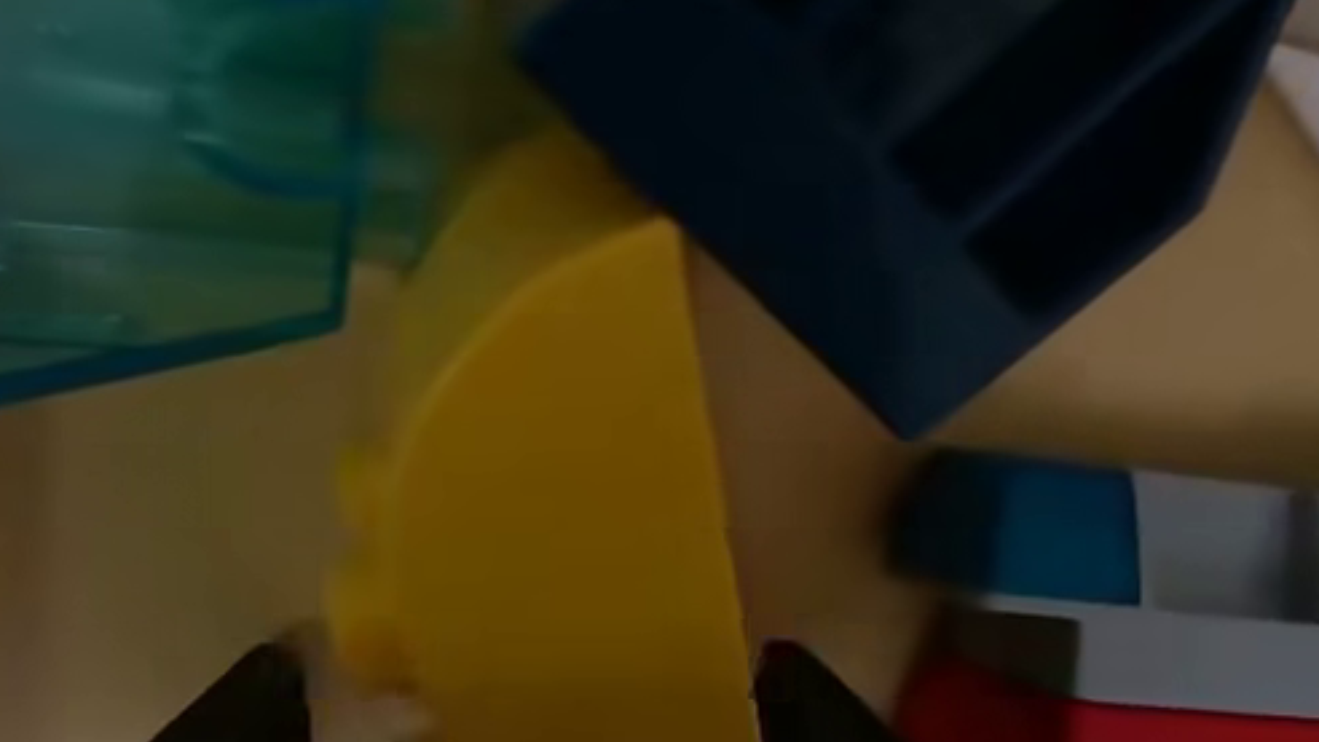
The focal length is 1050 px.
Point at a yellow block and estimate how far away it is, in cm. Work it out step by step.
Position in the image: (534, 587)
Edge pixels: (336, 593), (723, 533)
Size in pixels = √((723 − 336)² + (593 − 533)²) = 392 px
Physical size ≈ 2.7 cm
Distance = focal length × physical size ÷ size in pixels = 1050 × 2.7 ÷ 392 = 7.2 cm
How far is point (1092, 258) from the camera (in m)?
0.06
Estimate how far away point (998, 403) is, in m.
0.10
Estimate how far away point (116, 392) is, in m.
0.09
